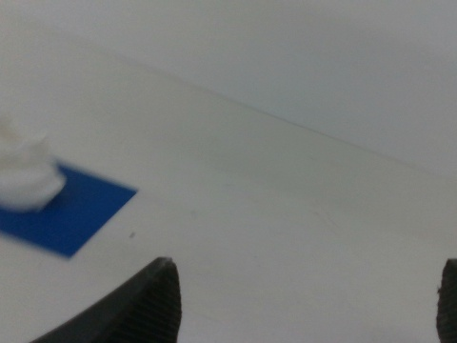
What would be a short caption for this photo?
Blurry white item on a blue square

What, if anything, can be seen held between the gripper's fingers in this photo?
Nothing can be seen held between the gripper's fingers.

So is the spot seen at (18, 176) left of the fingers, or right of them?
left

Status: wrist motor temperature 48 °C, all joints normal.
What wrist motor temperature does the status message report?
48 °C

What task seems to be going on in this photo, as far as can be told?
The gripper may be placing or picking up the white item on the blue square, but one photo can't confirm it.

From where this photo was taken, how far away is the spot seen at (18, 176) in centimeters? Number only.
33.2

